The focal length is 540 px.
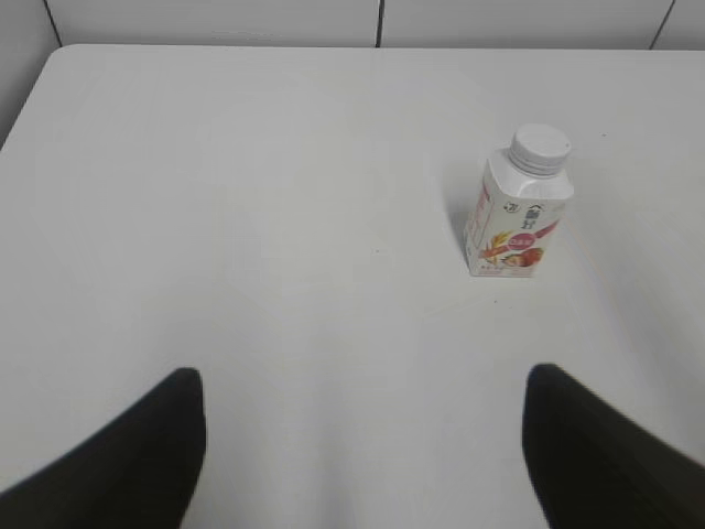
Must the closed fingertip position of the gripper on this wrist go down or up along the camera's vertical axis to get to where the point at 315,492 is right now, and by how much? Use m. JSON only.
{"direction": "down", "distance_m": 0.111}

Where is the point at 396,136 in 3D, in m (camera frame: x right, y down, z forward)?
(0.045, -0.114, 0.562)

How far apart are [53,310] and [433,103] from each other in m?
0.424

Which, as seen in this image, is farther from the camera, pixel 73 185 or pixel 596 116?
pixel 596 116

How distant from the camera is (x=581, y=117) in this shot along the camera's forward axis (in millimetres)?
601

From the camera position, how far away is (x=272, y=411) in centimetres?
35.5

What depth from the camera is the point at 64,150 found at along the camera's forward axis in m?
0.518

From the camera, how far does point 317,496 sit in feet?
1.057

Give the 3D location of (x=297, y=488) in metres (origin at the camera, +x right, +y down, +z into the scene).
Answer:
(-0.032, 0.144, 0.324)

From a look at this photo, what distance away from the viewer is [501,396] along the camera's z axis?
111 millimetres

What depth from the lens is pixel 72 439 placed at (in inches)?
13.29

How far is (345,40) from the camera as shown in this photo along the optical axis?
692 millimetres

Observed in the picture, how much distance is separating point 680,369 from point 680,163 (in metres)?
0.257

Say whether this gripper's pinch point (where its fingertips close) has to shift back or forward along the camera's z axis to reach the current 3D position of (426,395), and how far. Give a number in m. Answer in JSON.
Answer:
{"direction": "forward", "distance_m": 0.249}

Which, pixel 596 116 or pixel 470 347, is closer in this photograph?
pixel 470 347

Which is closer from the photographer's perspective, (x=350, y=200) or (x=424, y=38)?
(x=350, y=200)

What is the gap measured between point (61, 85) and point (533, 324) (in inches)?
21.17

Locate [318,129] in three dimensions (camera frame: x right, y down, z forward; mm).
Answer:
(-35, -121, 562)

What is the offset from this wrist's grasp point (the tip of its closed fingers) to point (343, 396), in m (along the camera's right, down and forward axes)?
(-0.009, 0.065, 0.245)

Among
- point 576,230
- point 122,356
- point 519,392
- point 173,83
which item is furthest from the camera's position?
point 173,83

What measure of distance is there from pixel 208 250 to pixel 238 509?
0.203 metres

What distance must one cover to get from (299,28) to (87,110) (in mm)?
269

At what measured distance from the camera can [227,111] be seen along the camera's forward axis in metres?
0.573

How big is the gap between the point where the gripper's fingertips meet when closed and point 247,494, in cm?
23.9

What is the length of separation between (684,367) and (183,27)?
0.629 metres

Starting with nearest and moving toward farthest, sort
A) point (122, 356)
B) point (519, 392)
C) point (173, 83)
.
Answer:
point (519, 392) → point (122, 356) → point (173, 83)

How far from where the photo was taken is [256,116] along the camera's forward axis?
0.572 meters
